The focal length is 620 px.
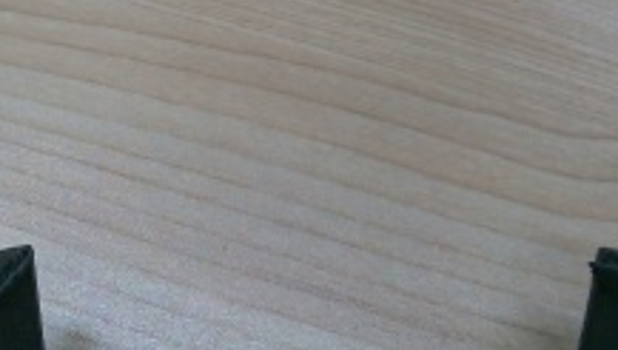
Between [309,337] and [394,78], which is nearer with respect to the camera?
[309,337]

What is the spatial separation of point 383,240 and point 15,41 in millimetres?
89

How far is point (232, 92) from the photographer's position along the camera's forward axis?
0.128 metres

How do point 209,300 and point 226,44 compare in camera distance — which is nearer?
point 209,300

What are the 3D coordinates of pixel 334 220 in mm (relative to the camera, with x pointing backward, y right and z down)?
(-114, 4, 8)

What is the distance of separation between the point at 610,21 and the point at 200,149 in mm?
95

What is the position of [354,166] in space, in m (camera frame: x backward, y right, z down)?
(-0.120, 0.008, -0.001)

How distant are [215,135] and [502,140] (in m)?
0.056

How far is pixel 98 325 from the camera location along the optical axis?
0.328 ft

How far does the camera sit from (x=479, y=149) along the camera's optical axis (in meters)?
0.124

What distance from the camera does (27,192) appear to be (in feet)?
0.369

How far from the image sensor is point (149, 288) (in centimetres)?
10.4

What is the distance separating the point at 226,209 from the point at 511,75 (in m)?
0.066

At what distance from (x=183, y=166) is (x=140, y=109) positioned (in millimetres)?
17

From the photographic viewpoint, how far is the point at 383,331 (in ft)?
0.339

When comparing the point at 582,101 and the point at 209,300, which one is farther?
the point at 582,101

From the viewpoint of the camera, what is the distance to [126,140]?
12.0cm

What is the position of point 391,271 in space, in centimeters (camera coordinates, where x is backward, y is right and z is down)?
(-10.9, 1.4, 1.7)

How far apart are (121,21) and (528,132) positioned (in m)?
0.089

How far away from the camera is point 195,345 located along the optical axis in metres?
0.100

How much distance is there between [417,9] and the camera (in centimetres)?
14.3
